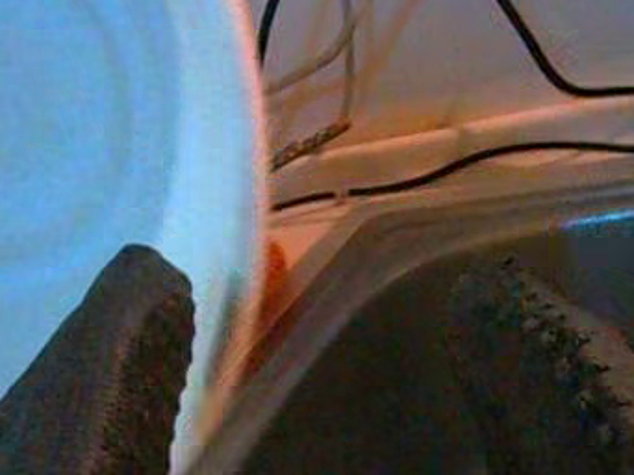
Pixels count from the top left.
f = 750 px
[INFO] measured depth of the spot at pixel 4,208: 16.1 centimeters
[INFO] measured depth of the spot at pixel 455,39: 47.6 centimeters
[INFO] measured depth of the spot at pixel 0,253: 16.4 centimeters
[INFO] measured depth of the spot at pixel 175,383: 8.5 centimeters
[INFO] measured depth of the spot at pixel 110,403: 6.7 centimeters
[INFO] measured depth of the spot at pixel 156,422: 7.6 centimeters
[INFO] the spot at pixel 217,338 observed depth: 11.7 centimeters
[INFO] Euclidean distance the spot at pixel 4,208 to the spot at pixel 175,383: 9.5 centimeters
